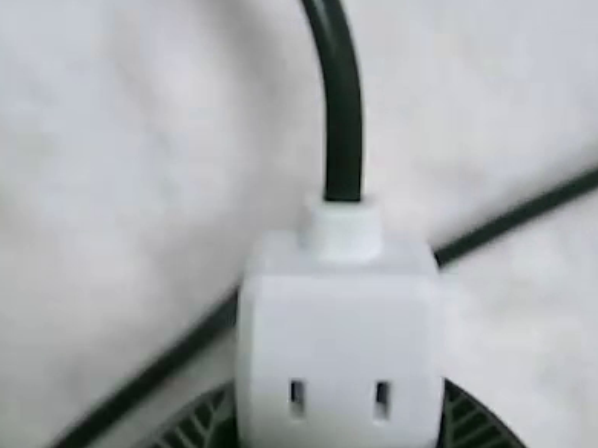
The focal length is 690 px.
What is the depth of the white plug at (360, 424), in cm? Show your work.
True size ≈ 3.0 cm
Edges: (239, 424), (439, 424)
Size in the image = 439 − 239 = 200 px
Depth = focal length × true size ÷ size in the image = 690 × 3.0 ÷ 200 = 10.3 cm
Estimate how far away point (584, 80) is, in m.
0.119
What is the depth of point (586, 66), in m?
0.118
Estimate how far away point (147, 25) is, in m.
0.117
